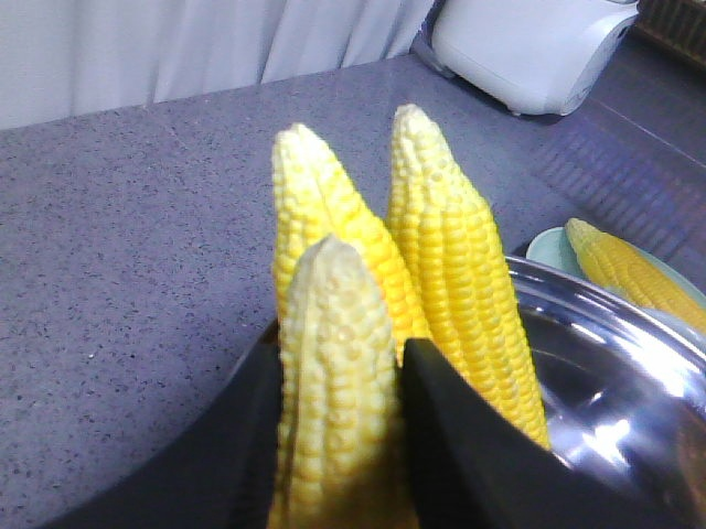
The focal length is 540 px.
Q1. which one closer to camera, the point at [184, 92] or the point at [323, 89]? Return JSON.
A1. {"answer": "point at [184, 92]"}

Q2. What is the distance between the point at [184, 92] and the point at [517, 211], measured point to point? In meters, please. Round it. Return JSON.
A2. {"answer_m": 0.35}

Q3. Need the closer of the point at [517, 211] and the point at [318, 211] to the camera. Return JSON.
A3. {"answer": "point at [318, 211]"}

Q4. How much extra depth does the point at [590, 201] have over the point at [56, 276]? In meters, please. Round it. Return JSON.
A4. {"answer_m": 0.31}

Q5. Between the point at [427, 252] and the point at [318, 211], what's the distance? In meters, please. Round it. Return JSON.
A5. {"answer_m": 0.05}

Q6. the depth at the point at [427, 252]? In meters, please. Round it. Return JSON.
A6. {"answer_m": 0.18}

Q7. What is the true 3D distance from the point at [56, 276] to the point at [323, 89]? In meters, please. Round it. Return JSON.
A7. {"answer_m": 0.39}

